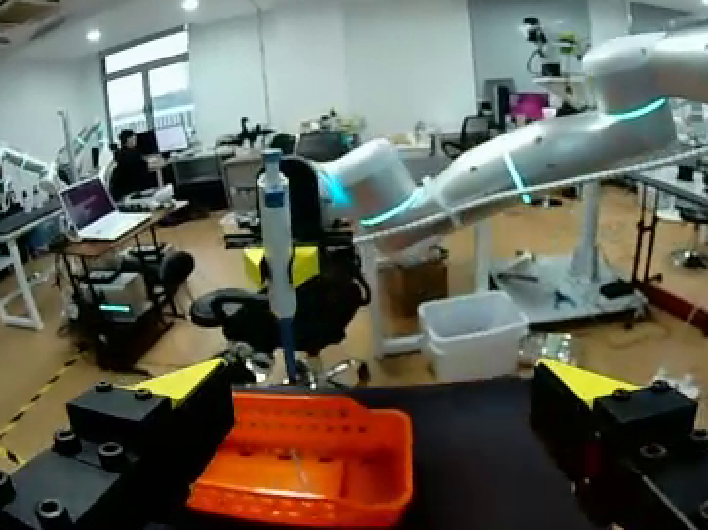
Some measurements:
### how much farther is pixel <135, 341> compared to pixel <394, 509>
(in m)
1.87 m.

### ok so the bin at <305, 464> and the pipette at <277, 256>, which one is further away from the camera in this shot
The bin.

### Which of pixel <613, 61> and pixel <523, 71> is at the front, depth-wise?
Pixel <613, 61>.

### What's the as-the-crow-flies distance from the pipette at <277, 256> to the bin at <305, 464>? (in m)
0.31 m.

### what depth is pixel <603, 234> at
(in m)
3.02 m.

